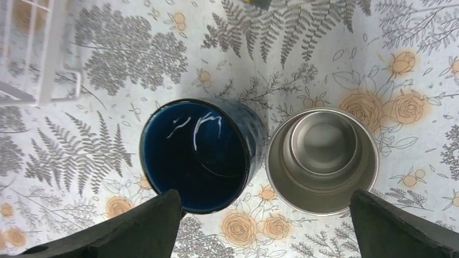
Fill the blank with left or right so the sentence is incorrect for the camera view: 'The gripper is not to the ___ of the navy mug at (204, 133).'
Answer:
Right
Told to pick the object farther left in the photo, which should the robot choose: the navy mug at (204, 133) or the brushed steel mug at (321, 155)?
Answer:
The navy mug
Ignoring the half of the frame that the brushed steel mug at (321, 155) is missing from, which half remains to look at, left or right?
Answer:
Right
